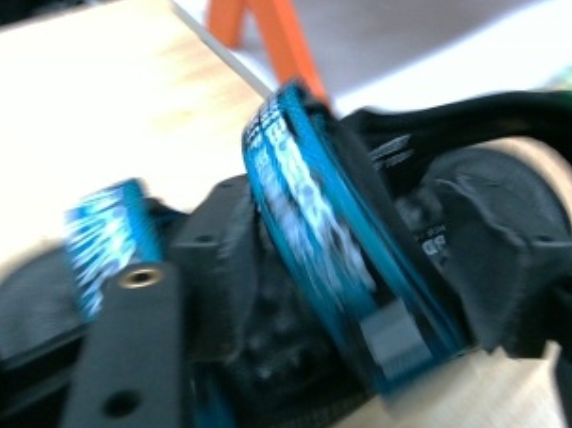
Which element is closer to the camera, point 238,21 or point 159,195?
point 159,195

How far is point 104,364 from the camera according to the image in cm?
5.7

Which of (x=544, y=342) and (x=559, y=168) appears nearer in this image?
(x=544, y=342)

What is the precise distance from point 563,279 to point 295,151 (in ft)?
0.200

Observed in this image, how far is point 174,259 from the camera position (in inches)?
3.13

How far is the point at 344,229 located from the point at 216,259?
28 millimetres

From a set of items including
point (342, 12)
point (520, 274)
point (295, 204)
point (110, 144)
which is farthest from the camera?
point (342, 12)

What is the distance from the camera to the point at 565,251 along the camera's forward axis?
0.068m

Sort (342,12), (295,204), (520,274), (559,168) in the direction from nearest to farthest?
1. (520,274)
2. (295,204)
3. (559,168)
4. (342,12)

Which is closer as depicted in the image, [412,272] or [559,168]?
[412,272]

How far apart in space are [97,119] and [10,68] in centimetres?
9.9

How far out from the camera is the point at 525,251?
0.069m

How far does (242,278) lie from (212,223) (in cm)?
1.3

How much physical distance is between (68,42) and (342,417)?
1.040 ft

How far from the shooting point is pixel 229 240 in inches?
3.13

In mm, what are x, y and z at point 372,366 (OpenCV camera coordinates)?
(19, 34, 89)

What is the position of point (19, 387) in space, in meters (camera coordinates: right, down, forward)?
(-0.044, 0.029, 0.071)

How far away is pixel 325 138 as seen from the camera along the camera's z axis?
0.312ft

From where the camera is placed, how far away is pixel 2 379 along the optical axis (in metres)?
0.068

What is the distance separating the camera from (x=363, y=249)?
85mm

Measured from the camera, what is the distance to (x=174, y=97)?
25.9 centimetres

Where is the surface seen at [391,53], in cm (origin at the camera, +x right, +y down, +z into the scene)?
(6.7, -10.1, 25.2)

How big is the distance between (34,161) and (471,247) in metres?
0.232
